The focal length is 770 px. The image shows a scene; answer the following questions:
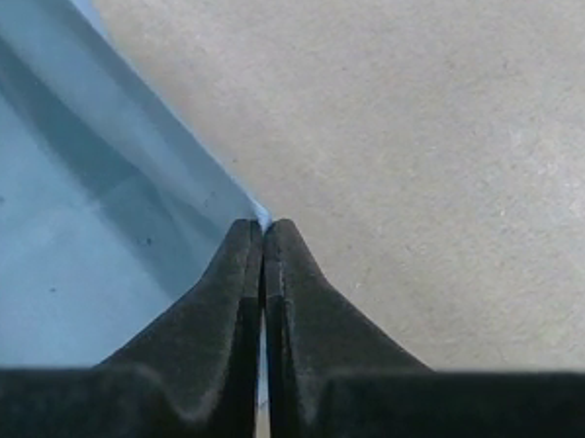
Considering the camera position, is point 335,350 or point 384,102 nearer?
point 335,350

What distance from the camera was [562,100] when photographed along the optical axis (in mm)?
212

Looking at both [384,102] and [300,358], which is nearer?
[300,358]

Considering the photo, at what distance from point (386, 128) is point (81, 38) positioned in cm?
8.4

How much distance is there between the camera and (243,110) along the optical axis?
0.687 ft

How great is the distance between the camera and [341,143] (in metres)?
0.209

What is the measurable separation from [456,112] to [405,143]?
1.7cm

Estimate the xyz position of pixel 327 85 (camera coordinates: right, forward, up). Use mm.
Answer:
(10, 211, 37)

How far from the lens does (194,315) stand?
0.097 metres

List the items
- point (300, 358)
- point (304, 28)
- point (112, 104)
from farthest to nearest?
point (304, 28) > point (112, 104) > point (300, 358)

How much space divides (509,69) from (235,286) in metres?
0.135

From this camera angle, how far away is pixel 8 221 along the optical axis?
20.4 centimetres

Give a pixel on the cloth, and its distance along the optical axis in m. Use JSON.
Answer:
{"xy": [51, 167], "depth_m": 0.206}

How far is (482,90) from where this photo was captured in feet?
0.694

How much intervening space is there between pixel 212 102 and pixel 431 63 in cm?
6.2

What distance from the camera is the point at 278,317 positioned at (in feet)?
0.321

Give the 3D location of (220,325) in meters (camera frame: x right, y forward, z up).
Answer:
(-0.009, 0.094, -0.013)

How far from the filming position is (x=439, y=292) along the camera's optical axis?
205 millimetres
